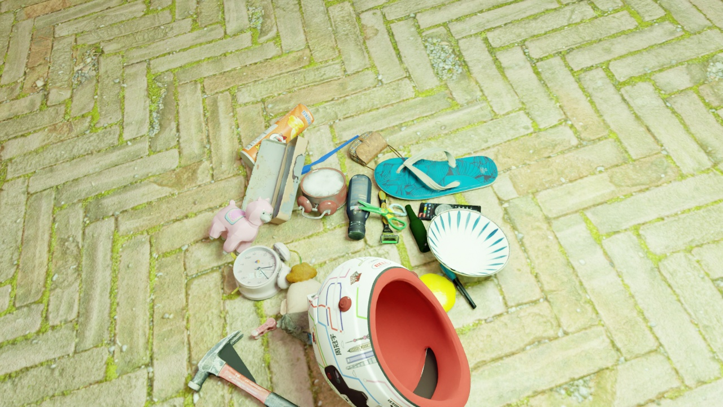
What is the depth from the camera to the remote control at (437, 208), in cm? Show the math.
Edges: (419, 208), (480, 211)
Real size across the view ≈ 14.1 cm
Size in pixels = √((480 − 419)² + (211 − 208)²) = 61 px
Focal length ≈ 520 px
Depth = focal length × real size ÷ size in pixels = 520 × 14.1 ÷ 61 = 120.2 cm
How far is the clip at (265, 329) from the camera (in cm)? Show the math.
Edges: (250, 336), (276, 321)
Real size across the view ≈ 6.3 cm
Size in pixels = √((276 − 250)² + (336 − 321)²) = 30 px
Depth = focal length × real size ÷ size in pixels = 520 × 6.3 ÷ 30 = 109.2 cm
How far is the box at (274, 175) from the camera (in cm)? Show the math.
Edges: (298, 136), (273, 223)
Real size across the view ≈ 21.8 cm
Size in pixels = √((298 − 273)² + (223 − 136)²) = 91 px
Depth = focal length × real size ÷ size in pixels = 520 × 21.8 ÷ 91 = 124.6 cm
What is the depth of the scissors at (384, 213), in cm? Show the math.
Edges: (358, 200), (405, 227)
Real size across the view ≈ 12.4 cm
Size in pixels = √((405 − 358)² + (227 − 200)²) = 54 px
Depth = focal length × real size ÷ size in pixels = 520 × 12.4 ÷ 54 = 119.4 cm
